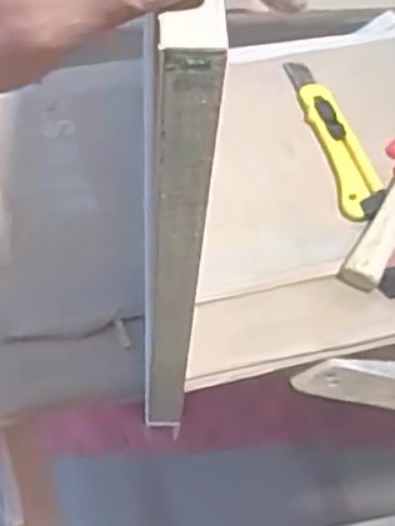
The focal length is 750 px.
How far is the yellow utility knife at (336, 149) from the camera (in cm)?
64.5
